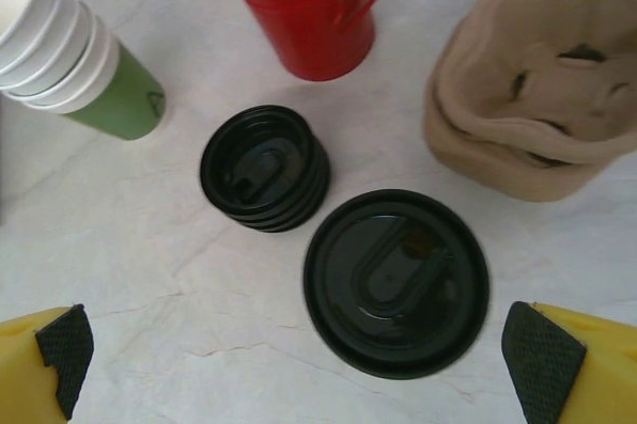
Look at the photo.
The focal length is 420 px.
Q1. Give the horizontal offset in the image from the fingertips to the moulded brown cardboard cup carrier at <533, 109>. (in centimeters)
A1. right 14

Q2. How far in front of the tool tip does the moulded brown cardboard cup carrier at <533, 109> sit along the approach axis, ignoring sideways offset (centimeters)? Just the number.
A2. 16

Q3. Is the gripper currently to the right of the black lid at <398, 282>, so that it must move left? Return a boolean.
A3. false

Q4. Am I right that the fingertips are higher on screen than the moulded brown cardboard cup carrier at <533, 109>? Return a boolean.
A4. false

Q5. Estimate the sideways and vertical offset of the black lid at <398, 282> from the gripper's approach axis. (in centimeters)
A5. right 5, down 6

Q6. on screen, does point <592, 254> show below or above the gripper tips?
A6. above

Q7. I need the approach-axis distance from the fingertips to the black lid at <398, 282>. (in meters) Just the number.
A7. 0.08

